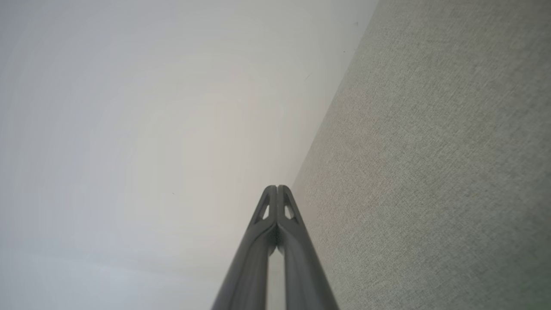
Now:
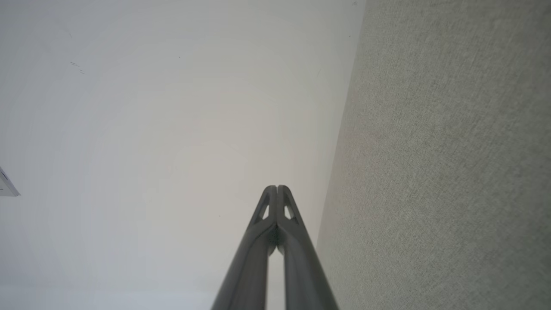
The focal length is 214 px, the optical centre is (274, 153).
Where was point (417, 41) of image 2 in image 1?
[408, 68]
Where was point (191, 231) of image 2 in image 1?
[141, 205]
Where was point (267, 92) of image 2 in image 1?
[255, 82]
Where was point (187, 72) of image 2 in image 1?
[178, 38]
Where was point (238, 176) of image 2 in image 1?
[205, 159]
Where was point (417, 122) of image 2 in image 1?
[392, 138]
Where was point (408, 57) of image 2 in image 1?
[397, 81]
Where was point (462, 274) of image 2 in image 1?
[403, 273]
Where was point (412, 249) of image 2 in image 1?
[363, 248]
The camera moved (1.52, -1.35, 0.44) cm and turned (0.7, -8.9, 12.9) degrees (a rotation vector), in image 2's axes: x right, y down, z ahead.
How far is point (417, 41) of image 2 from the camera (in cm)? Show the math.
Match in image 1: (408, 68)
Lens distortion: small
With the camera's turn undone = (408, 68) rotated by (-0.7, 8.9, -12.9) degrees = (432, 27)
Disparity in x = 432 − 417 = 15 px
Pixels from centre = 432 − 274 = 158 px
Depth = (focal length × move right − pixels from centre × move ahead) / disparity = (214 × 1.52 − 158 × 0.44) / 15 = (325.28 − 69.52) / 15 = 255.76 / 15 = 17.1 cm
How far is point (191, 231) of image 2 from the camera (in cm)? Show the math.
Match in image 1: (141, 205)
Lens distortion: small
With the camera's turn undone = (141, 205) rotated by (-0.7, 8.9, -12.9) degrees = (196, 227)
Disparity in x = 196 − 191 = 5 px, too small to triangulate
Depth ≈ 80.9 cm
